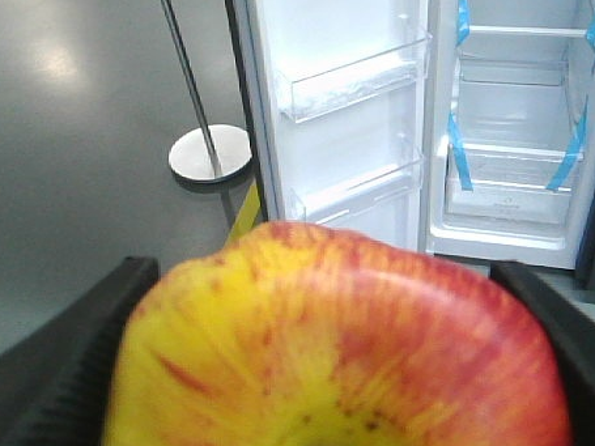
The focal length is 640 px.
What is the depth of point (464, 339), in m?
0.084
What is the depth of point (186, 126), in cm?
223.6
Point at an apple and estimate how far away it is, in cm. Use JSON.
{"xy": [306, 351], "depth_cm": 8.3}
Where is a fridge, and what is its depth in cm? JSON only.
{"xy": [446, 13], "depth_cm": 122.1}
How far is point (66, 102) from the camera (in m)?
2.407
